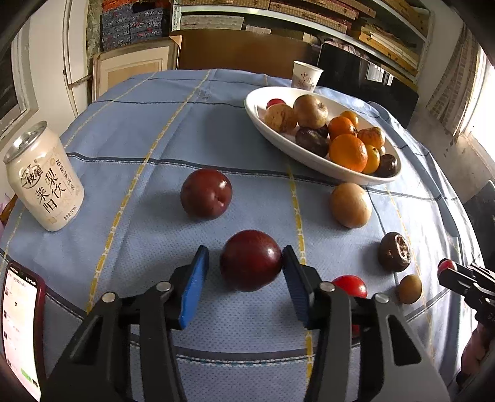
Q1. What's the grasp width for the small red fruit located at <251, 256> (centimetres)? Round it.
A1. 4 centimetres.

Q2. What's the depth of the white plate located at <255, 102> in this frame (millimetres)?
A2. 252 millimetres.

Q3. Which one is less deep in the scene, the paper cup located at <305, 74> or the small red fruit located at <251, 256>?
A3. The small red fruit.

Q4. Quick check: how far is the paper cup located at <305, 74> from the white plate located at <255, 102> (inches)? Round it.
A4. 8 inches.

